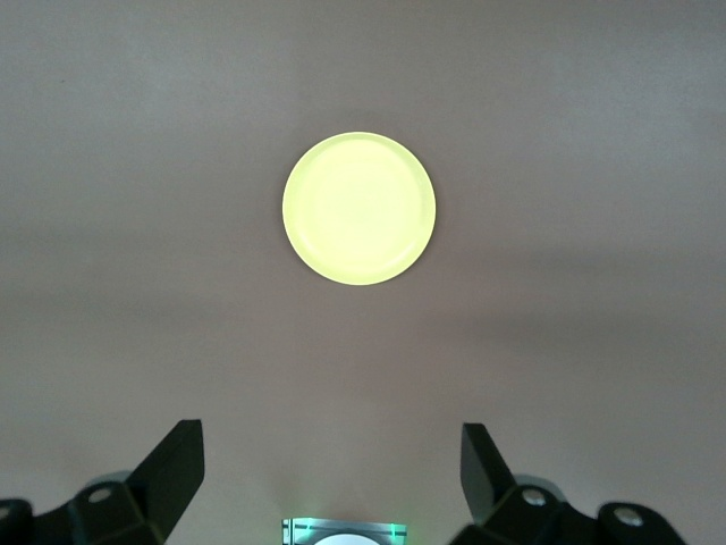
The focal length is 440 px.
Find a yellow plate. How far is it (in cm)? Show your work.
Location: (359, 203)
Edges: (283, 208), (435, 208)
Apparent span = 435 - 283 = 152 px
Physical span ~ 18.4 cm
Distance = focal length * physical span / apparent span = 440 * 18.4 / 152 = 53.3 cm
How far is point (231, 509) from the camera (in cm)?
67.3
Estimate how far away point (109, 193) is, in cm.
54.5
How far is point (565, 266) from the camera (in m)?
0.554
